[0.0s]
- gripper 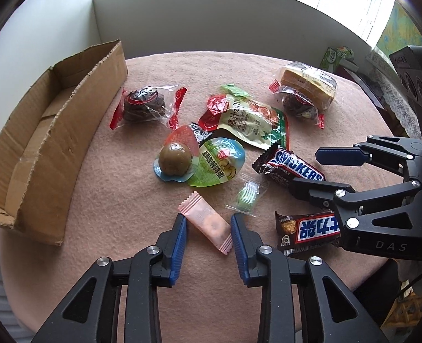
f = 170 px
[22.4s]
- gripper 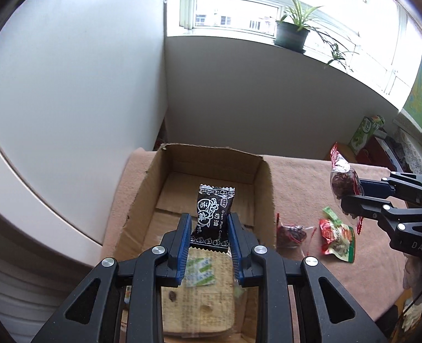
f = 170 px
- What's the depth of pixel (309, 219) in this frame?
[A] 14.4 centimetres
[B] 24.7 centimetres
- [B] 24.7 centimetres
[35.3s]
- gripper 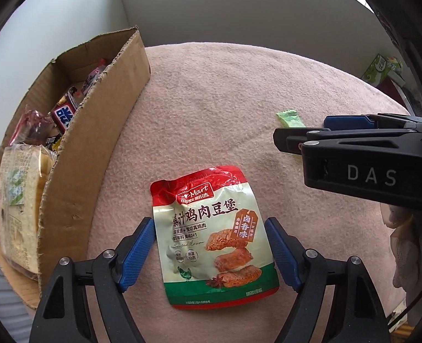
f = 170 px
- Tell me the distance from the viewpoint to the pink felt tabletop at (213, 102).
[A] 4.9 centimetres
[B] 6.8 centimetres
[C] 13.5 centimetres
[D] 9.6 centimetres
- [C] 13.5 centimetres
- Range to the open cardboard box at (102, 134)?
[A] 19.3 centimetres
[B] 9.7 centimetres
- [B] 9.7 centimetres
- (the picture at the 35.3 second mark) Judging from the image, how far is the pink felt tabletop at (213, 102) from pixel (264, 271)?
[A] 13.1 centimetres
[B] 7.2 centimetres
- [A] 13.1 centimetres
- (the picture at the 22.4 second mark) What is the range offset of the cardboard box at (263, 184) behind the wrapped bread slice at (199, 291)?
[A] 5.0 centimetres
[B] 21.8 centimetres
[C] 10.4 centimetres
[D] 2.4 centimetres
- [C] 10.4 centimetres
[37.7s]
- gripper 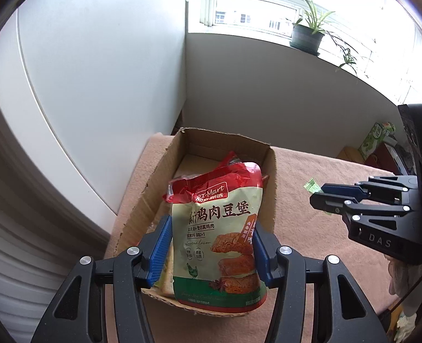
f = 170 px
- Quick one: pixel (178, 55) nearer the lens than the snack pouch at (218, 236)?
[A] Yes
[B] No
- [B] No
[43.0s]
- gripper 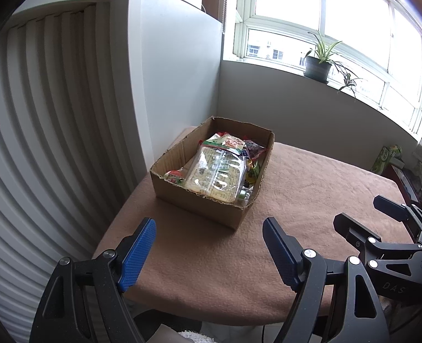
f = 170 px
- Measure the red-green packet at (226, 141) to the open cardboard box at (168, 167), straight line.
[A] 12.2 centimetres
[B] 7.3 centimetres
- [A] 12.2 centimetres
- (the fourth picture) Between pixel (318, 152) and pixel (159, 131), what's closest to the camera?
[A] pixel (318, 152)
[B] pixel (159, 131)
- [B] pixel (159, 131)
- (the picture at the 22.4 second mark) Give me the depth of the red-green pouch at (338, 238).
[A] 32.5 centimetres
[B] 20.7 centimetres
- [B] 20.7 centimetres
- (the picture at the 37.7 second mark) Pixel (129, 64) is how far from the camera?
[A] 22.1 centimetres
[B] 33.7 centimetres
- [A] 22.1 centimetres
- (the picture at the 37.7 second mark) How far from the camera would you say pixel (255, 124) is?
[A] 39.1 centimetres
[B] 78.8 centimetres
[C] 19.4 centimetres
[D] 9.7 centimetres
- [B] 78.8 centimetres
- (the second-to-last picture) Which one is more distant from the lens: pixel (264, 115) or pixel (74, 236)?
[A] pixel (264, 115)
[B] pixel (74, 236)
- [A] pixel (264, 115)
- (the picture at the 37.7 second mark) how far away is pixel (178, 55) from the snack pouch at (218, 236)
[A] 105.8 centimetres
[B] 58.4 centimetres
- [B] 58.4 centimetres
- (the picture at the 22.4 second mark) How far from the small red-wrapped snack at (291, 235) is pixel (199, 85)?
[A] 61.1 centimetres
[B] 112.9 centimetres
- [A] 61.1 centimetres
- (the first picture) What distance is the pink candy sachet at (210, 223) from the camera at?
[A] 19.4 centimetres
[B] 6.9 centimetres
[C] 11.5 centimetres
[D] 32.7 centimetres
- [C] 11.5 centimetres
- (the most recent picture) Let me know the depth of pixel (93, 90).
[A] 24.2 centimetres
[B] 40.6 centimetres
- [A] 24.2 centimetres
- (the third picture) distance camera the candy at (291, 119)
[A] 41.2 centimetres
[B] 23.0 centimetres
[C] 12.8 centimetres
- [C] 12.8 centimetres
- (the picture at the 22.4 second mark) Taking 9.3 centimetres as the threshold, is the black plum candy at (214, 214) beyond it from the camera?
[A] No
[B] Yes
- [B] Yes
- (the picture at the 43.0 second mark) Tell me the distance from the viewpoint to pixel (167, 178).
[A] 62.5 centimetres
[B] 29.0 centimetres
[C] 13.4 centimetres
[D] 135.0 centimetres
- [B] 29.0 centimetres
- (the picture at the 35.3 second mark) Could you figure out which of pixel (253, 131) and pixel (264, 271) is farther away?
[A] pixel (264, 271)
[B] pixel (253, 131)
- [B] pixel (253, 131)
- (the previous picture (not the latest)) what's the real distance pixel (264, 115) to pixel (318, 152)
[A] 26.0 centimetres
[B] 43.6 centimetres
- [B] 43.6 centimetres
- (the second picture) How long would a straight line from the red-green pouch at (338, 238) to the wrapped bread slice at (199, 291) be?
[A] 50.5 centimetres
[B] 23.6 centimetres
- [B] 23.6 centimetres
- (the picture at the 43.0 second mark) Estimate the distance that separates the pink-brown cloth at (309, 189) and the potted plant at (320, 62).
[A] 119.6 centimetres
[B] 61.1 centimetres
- [B] 61.1 centimetres
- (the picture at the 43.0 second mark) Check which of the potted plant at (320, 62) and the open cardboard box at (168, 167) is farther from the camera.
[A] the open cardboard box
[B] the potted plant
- [B] the potted plant
